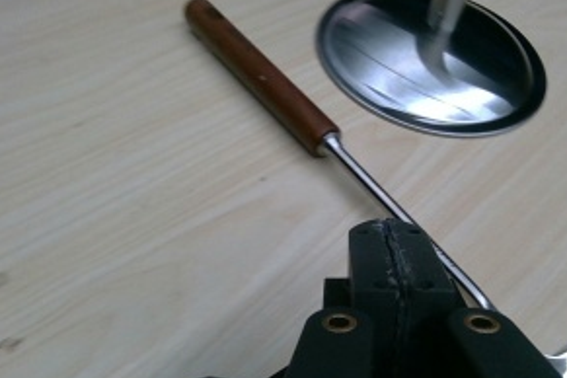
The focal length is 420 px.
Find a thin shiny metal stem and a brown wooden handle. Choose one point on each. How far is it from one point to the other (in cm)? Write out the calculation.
Thin shiny metal stem: pixel (330, 145), depth ~ 19.9 cm
Brown wooden handle: pixel (285, 100), depth ~ 20.6 cm
Offset in the image plane ~ 3.2 cm
Depth offset = 20.6 - 19.9 = 0.7 cm
Total distance = sqrt(offset in the image plane**2 + depth offset**2) = sqrt(3.2**2 + 0.7**2) = 3.3 cm
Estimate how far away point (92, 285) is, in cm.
16.2
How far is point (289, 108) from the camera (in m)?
0.20
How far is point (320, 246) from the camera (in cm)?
18.5
